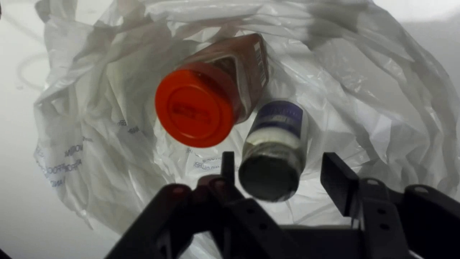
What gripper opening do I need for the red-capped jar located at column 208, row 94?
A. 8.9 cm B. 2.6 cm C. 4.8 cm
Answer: C. 4.8 cm
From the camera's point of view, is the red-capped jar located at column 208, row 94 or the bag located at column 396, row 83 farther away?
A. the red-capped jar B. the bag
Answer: B. the bag
